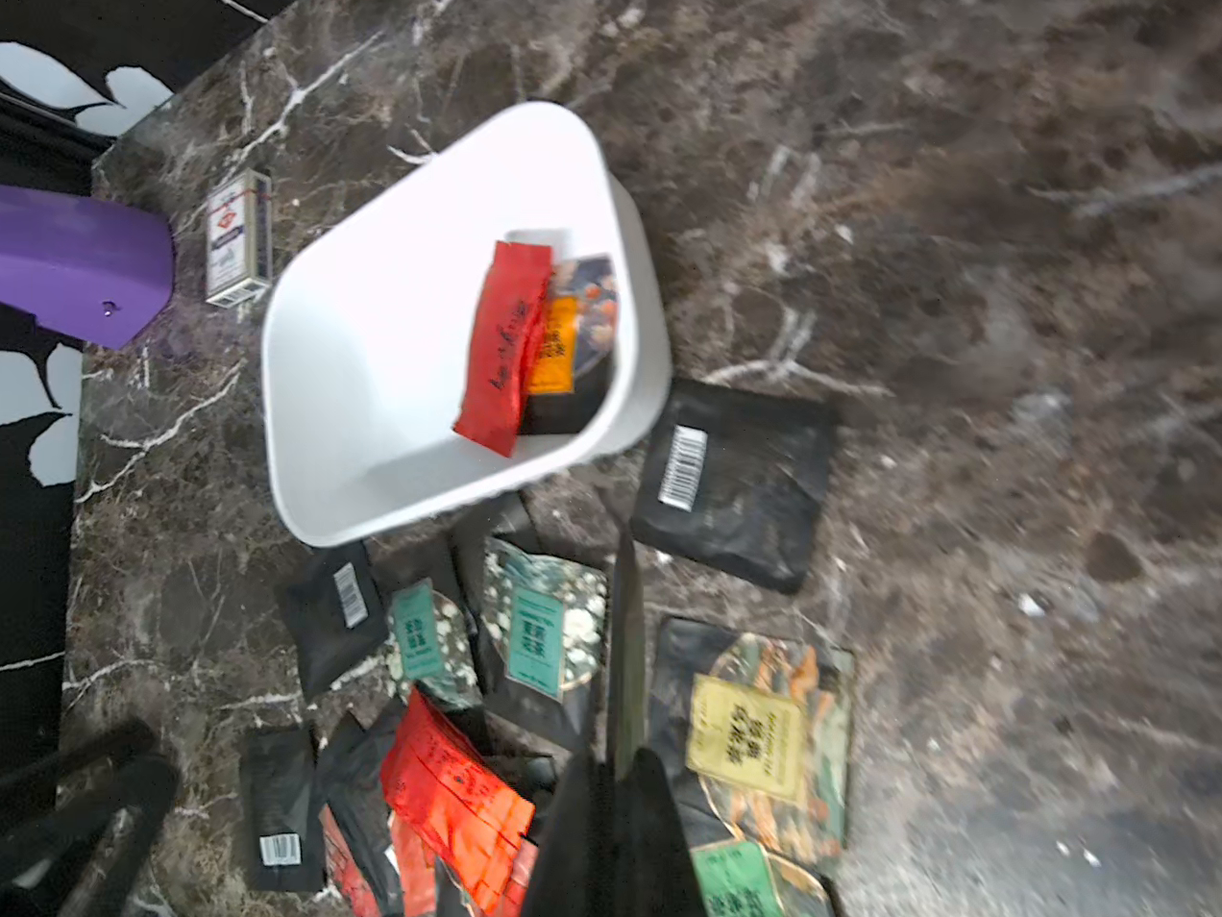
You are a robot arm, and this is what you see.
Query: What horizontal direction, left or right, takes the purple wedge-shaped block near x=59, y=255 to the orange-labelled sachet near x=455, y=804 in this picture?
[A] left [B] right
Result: B
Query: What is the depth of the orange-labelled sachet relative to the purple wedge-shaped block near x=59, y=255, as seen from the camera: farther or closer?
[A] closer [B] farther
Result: A
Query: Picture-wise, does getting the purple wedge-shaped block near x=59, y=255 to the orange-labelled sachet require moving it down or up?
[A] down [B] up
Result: A
